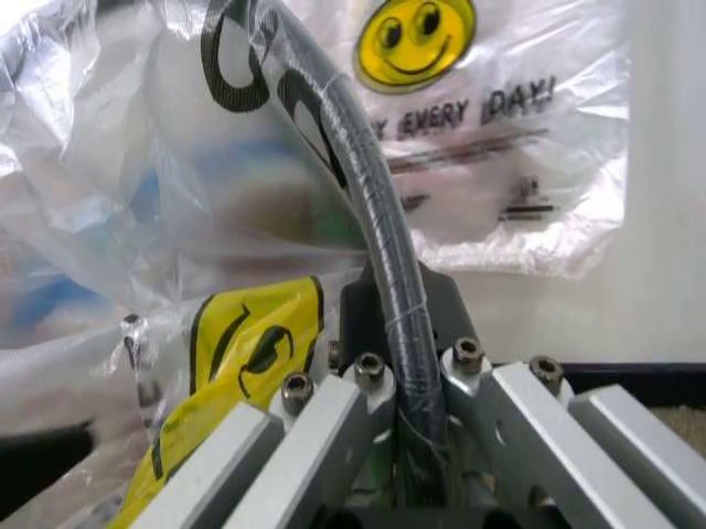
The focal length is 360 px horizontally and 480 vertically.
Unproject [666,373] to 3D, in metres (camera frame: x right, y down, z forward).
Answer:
(0.372, 0.092, 0.415)

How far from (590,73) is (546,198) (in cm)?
7.9

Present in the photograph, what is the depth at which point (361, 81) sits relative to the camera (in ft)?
1.169

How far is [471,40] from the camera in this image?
0.991ft

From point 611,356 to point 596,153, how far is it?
9.38 inches

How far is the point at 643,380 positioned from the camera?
1.394 ft

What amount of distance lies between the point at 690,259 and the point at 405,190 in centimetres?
29.8

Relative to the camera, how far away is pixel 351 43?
0.346 meters

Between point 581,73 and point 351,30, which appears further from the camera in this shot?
point 351,30

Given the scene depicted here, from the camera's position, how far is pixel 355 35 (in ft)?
1.123

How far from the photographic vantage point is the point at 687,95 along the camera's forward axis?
314 millimetres

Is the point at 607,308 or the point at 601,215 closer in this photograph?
the point at 601,215

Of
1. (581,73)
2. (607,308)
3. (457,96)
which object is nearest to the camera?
(581,73)

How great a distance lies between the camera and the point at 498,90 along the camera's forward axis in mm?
306

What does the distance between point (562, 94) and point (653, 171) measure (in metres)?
0.139

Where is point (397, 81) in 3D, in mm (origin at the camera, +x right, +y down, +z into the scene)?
(46, -134, 341)

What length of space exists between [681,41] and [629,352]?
0.255m

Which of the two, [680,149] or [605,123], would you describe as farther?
[680,149]

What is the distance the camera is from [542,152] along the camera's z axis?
0.305 meters

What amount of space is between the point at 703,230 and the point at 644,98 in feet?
0.406

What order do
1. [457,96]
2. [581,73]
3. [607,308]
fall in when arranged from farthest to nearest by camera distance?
1. [607,308]
2. [457,96]
3. [581,73]

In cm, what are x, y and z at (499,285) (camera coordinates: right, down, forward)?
(18.0, 1.6, 43.1)

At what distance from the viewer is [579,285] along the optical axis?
1.329 ft
